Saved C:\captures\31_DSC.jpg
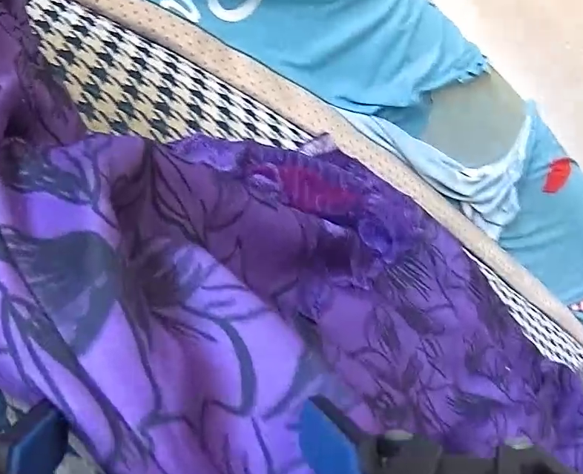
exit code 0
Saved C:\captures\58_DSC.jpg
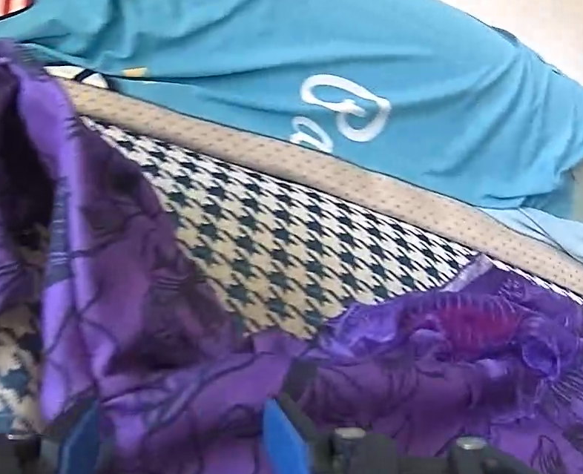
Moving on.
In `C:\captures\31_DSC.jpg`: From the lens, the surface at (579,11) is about sixty-one centimetres away.
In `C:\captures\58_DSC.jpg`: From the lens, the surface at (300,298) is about thirty-four centimetres away.
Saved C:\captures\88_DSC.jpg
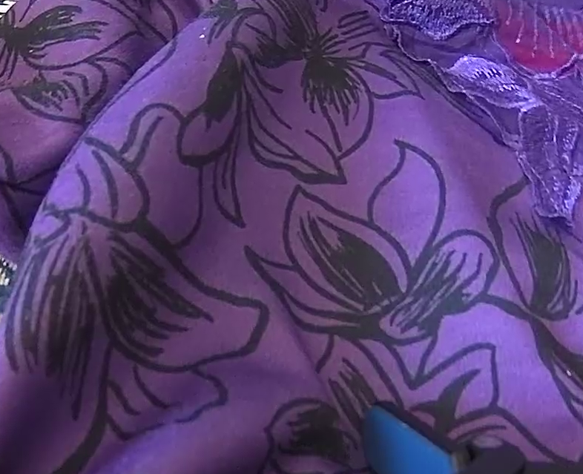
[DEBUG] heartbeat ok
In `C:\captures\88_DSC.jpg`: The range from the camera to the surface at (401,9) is twenty-four centimetres.
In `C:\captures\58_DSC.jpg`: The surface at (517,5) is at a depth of fifty-one centimetres.
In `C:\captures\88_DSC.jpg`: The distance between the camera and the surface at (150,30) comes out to nineteen centimetres.
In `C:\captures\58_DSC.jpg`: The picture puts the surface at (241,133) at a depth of forty-three centimetres.
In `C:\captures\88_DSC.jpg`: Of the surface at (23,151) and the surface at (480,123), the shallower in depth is the surface at (23,151).
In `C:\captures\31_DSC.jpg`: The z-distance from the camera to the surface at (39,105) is twenty-two centimetres.
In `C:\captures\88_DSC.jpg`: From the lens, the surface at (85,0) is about eighteen centimetres away.
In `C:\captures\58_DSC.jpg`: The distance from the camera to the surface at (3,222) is twenty-two centimetres.
